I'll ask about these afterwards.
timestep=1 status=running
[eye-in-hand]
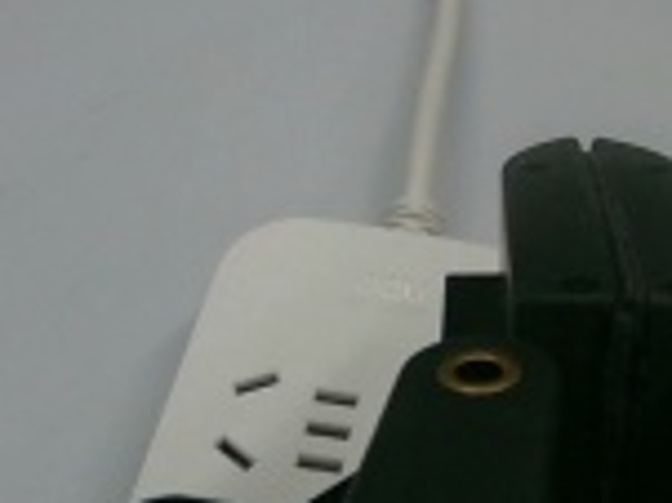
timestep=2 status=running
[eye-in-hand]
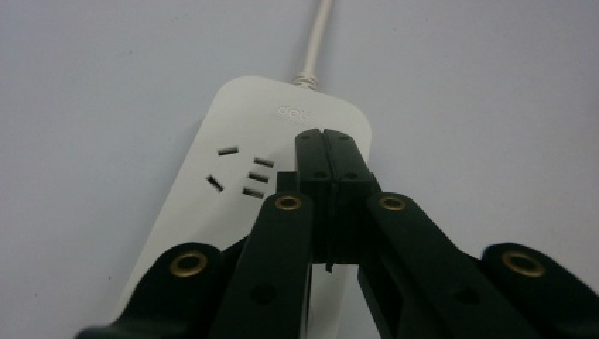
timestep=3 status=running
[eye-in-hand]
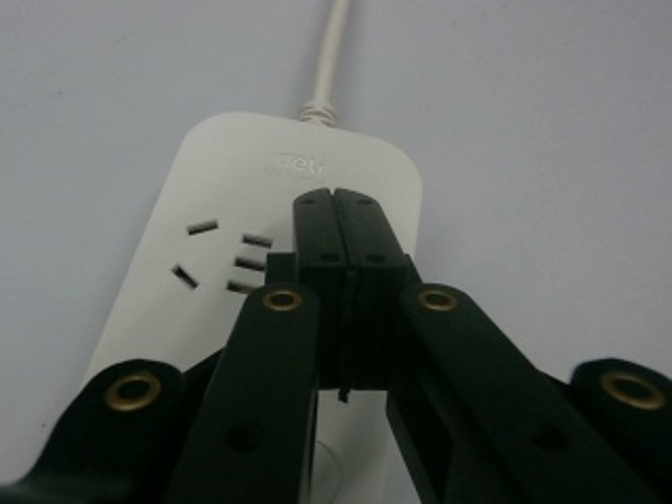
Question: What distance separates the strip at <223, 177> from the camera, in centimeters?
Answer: 12.3 cm

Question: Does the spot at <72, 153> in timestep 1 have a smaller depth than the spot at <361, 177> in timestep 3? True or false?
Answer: False

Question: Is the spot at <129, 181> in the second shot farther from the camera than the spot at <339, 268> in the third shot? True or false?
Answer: True

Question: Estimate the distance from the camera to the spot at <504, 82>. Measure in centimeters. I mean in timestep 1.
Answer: 27.6 cm

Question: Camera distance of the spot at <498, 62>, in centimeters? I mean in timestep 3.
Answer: 19.8 cm

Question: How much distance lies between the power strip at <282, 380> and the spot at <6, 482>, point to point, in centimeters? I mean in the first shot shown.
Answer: 6.4 cm

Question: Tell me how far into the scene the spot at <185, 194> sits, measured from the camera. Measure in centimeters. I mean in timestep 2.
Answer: 11.2 cm

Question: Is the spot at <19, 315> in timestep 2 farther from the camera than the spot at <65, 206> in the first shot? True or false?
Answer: False

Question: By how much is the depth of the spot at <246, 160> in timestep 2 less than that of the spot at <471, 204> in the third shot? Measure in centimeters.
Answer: 4.6 cm

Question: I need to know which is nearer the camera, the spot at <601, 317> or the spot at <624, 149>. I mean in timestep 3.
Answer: The spot at <601, 317>

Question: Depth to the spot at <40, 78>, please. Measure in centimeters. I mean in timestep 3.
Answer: 17.3 cm

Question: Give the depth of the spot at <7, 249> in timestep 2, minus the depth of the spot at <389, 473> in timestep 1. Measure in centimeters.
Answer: 6.0 cm

